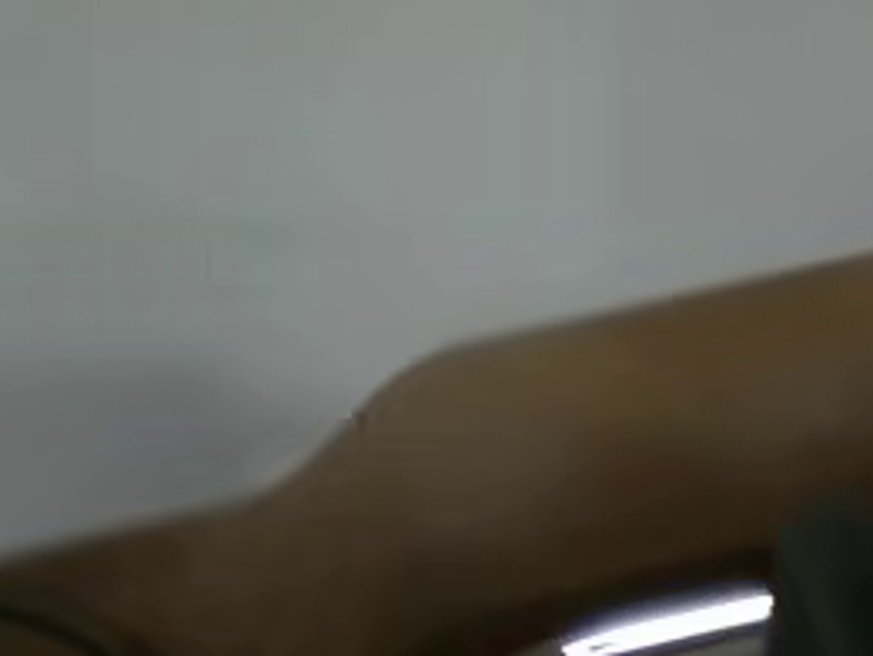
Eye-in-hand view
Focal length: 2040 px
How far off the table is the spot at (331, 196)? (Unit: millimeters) Around 0 mm
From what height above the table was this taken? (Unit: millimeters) Around 512 mm
